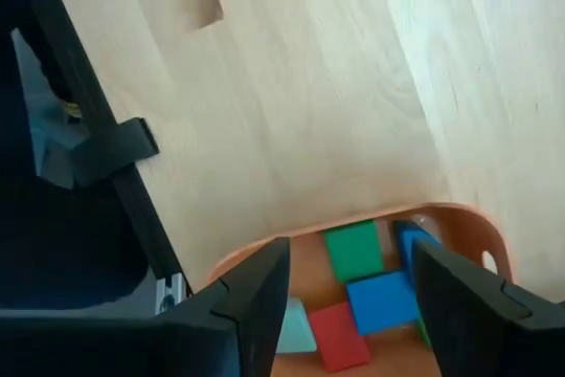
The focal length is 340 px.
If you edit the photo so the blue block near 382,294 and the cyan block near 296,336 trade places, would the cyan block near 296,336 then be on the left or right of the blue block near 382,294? right
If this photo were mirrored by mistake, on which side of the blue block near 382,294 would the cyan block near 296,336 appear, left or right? right
